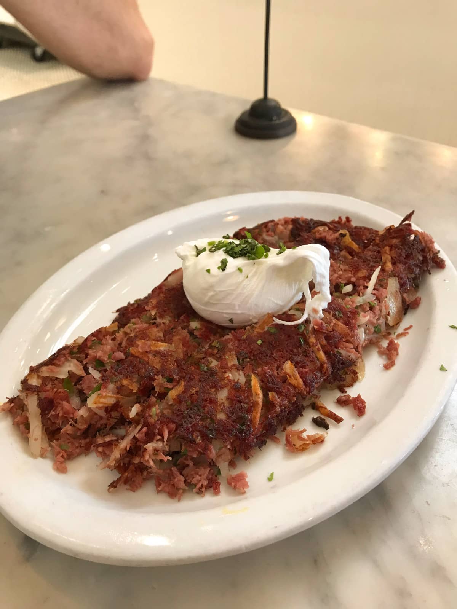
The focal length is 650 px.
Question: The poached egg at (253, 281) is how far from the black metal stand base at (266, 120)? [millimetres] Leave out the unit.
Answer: 293

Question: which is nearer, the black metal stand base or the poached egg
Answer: poached egg

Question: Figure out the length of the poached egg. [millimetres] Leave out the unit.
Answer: 67

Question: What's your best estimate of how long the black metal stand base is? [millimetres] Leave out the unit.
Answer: 50

